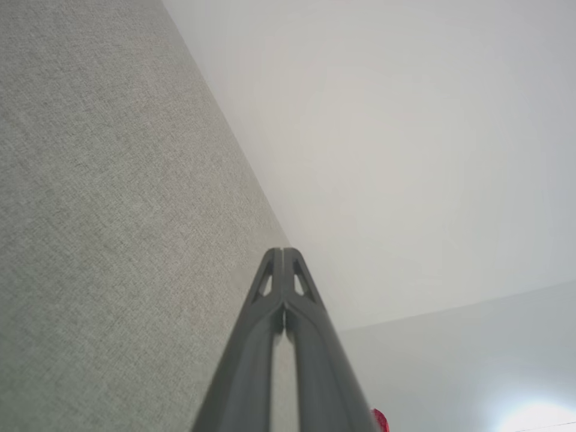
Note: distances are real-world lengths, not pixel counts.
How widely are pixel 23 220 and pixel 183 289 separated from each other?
0.105 metres

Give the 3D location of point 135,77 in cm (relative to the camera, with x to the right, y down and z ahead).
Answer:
(-12.8, -11.6, 23.9)

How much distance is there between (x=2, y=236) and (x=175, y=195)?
11.6 cm

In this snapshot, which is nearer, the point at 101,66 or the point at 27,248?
the point at 27,248

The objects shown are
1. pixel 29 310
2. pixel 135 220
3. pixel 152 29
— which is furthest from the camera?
pixel 152 29

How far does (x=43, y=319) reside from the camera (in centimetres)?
13.5

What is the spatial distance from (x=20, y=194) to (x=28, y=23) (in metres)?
0.114

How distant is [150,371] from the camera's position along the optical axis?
0.574 ft

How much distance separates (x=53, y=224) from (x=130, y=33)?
0.201 metres

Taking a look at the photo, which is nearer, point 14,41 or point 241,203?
point 14,41

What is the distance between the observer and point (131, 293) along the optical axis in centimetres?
17.7

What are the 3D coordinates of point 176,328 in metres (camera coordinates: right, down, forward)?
(-0.075, 0.076, 0.199)

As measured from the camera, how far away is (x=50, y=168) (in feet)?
0.504

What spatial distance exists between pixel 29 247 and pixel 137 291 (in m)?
0.063

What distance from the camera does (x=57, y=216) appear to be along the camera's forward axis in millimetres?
151

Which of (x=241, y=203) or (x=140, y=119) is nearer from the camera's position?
(x=140, y=119)

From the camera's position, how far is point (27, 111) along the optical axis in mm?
151

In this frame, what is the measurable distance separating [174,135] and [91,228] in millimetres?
125

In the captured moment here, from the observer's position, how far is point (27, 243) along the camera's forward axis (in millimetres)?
136

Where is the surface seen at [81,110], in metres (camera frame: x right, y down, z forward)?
(-0.132, -0.067, 0.181)

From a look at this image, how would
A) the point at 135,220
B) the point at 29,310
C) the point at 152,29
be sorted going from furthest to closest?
1. the point at 152,29
2. the point at 135,220
3. the point at 29,310

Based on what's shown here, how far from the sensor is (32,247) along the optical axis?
0.137 meters

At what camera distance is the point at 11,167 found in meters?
0.137
